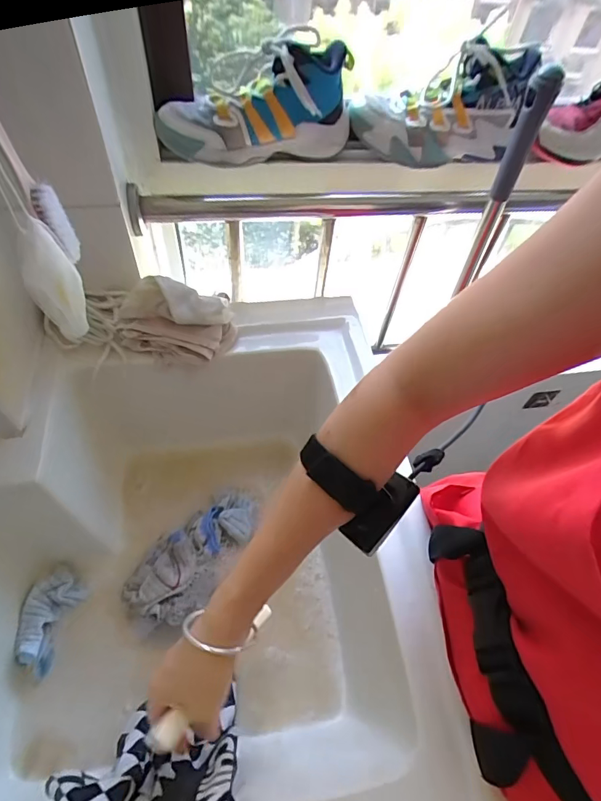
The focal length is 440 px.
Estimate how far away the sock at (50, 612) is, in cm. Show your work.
Edge pixels: (69, 566), (20, 667)
Physical size across the line of sight ≈ 13.2 cm
Size in pixels = √((69 - 20)² + (667 - 566)²) = 112 px
Depth = focal length · physical size / size in pixels = 440 · 13.2 / 112 = 51.9 cm
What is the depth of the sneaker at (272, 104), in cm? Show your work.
Edge pixels: (153, 117), (345, 102)
Physical size across the line of sight ≈ 22.4 cm
Size in pixels = √((345 - 153)² + (117 - 102)²) = 193 px
Depth = focal length · physical size / size in pixels = 440 · 22.4 / 193 = 51.1 cm
